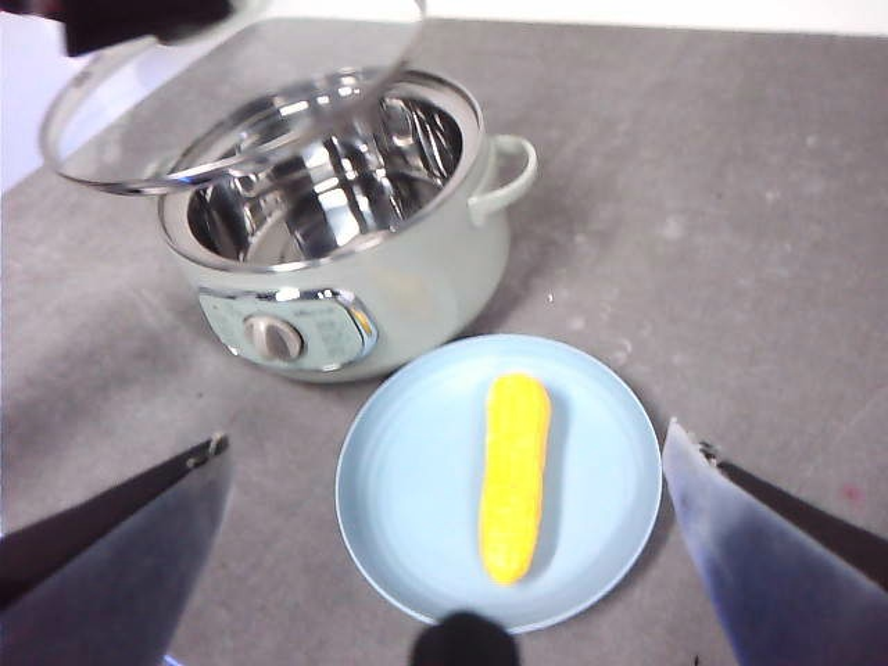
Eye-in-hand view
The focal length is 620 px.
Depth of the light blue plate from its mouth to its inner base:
0.018 metres
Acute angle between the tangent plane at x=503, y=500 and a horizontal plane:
4°
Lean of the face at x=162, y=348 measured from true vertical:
90°
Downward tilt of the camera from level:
48°
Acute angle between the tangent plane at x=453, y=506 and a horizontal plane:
1°
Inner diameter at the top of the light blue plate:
0.190 metres
